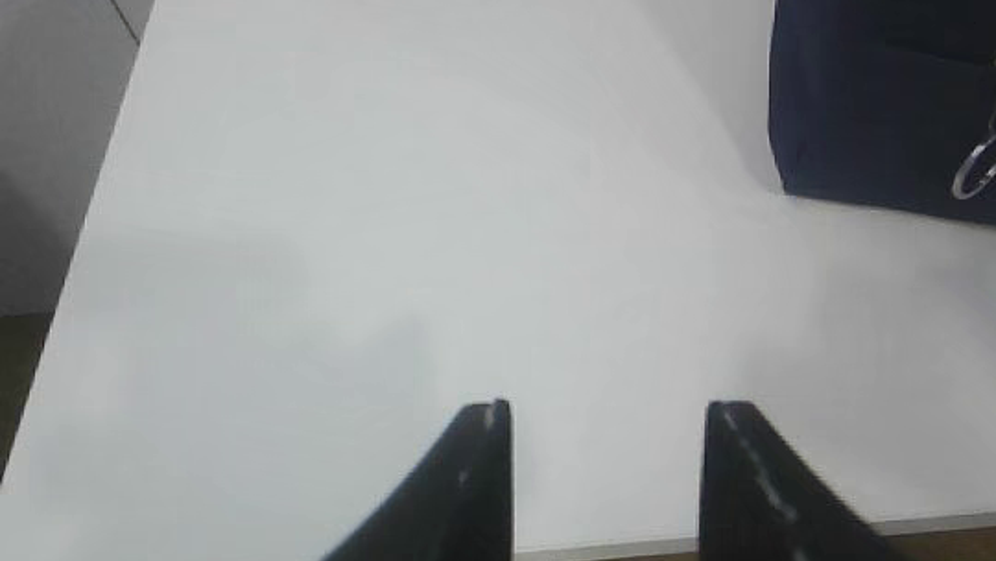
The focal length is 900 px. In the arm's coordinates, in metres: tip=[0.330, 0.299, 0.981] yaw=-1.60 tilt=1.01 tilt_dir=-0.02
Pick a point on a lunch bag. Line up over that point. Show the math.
Lunch bag: at (978, 21)
Where the gripper would land: below the picture
Offset right in the picture ~ 0.131 m
Offset up in the picture ~ 0.203 m
Picture right, in the arm's axes = (cos(yaw), sin(yaw)) = (cos(-1.60), sin(-1.60)) = (-0.029, -1.000)
Picture up, in the arm's axes = (-sin(yaw), cos(yaw)) = (1.000, -0.029)
Move = offset right * picture right + offset up * picture up = 0.131 * (-0.029, -1.000) + 0.203 * (1.000, -0.029) = (0.199, -0.137) m
Goal = tip + move = (0.330, 0.299) + (0.199, -0.137) = (0.529, 0.162) m
Length of the move = sqrt(0.199**2 + (-0.137)**2) = 0.242 m
Lined up before the move (within 0.02 m)? 0.242 >= 0.02, so no
